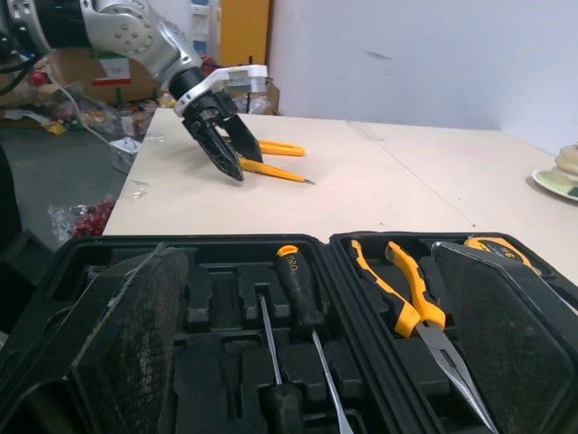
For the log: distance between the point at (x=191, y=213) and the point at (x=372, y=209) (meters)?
0.200
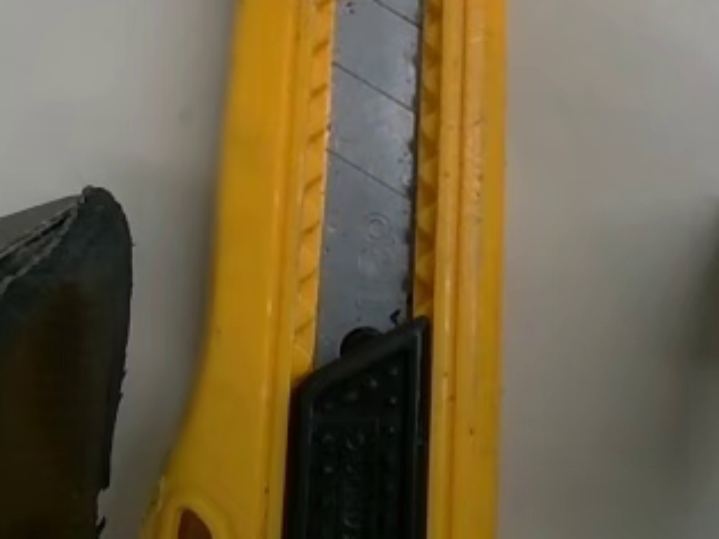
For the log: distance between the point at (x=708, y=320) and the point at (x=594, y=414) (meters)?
0.017
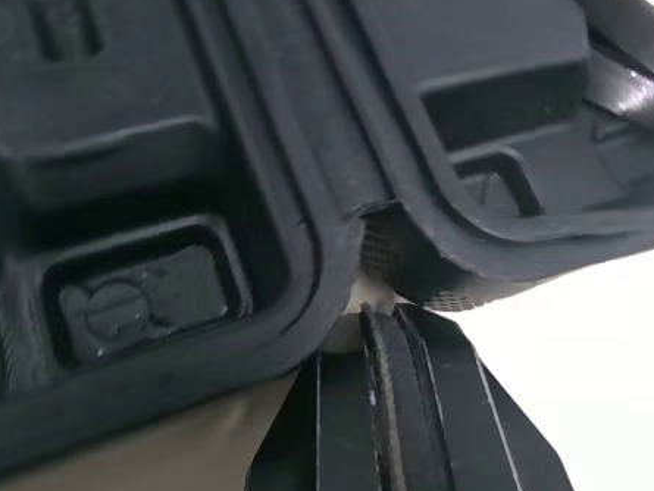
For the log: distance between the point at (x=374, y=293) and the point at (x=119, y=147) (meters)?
0.044
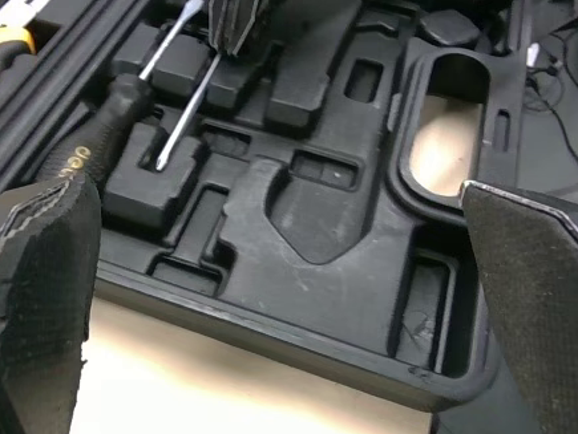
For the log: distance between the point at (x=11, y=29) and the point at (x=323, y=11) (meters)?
0.153
